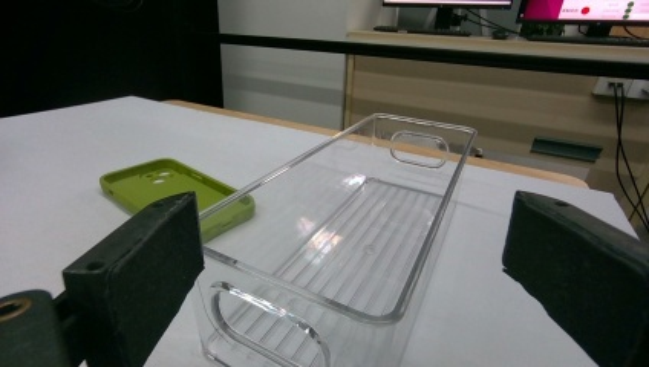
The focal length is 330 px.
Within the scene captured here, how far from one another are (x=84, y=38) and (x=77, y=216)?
137.9 centimetres

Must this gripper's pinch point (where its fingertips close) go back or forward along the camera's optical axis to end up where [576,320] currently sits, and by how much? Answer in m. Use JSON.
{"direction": "back", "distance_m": 0.041}

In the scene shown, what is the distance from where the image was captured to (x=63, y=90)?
1.26m

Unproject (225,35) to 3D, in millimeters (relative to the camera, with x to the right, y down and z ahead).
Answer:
(-413, -620, 1396)

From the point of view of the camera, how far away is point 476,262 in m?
0.24

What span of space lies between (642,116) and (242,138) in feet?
4.40

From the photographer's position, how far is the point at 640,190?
3.863 feet

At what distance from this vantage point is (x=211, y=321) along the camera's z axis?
6.01 inches

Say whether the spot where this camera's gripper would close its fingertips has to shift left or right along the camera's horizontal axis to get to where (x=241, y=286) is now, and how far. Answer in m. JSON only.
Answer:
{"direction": "left", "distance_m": 0.041}

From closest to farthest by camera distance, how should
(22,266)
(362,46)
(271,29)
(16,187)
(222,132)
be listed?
(22,266) → (16,187) → (222,132) → (362,46) → (271,29)

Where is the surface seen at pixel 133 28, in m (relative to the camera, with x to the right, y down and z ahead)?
(-0.811, -0.661, 1.410)

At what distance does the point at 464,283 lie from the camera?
0.22m

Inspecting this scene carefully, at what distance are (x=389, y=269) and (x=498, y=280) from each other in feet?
0.24

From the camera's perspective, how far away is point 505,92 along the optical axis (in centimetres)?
127.2

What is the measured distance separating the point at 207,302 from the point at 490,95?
141.0 cm

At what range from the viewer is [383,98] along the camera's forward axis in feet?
4.97

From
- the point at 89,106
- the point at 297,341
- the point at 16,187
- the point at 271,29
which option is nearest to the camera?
the point at 297,341

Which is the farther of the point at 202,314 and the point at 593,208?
the point at 593,208

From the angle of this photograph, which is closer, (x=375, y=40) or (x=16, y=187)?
(x=16, y=187)

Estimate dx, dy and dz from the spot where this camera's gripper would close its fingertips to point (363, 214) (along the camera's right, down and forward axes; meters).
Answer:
(0.026, 0.022, 0.184)

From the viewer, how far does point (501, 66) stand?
3.198ft

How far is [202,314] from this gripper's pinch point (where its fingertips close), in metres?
0.09

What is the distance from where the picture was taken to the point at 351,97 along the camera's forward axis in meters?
1.59

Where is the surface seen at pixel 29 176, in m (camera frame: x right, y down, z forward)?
(-0.299, -0.006, 0.336)

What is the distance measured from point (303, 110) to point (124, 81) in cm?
81.1

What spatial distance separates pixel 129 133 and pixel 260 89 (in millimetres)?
1358

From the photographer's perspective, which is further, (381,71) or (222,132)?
(381,71)
